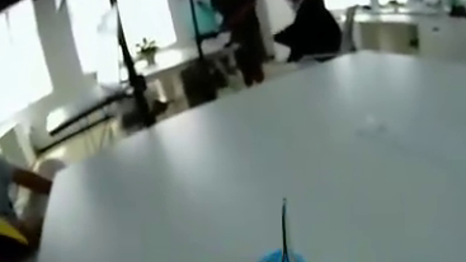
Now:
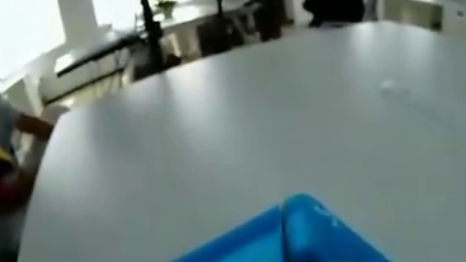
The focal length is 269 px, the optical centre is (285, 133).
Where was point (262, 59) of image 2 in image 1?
[246, 105]
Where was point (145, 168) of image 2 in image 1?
[145, 222]
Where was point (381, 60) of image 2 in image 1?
[359, 93]
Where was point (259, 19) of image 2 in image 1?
[240, 58]
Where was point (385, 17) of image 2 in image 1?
[363, 45]
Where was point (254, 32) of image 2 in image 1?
[236, 71]
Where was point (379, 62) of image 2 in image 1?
[357, 96]
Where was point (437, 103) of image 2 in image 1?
[415, 130]
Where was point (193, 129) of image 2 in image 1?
[186, 181]
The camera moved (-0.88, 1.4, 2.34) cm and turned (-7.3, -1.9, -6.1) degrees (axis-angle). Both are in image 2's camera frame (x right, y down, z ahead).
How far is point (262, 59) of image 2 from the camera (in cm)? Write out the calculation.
Same point in image 1: (246, 105)
Lens distortion: small
Without the rotation = (246, 105) rotated by (7.3, 1.9, 6.1) degrees = (259, 66)
Parallax in y = 66 − 59 = 7 px, too small to triangulate
Estimated depth ≈ 62.0 cm
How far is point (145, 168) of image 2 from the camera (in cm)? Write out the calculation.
Same point in image 1: (145, 222)
Lens distortion: too large to triangulate
Estimated depth ≈ 29.9 cm
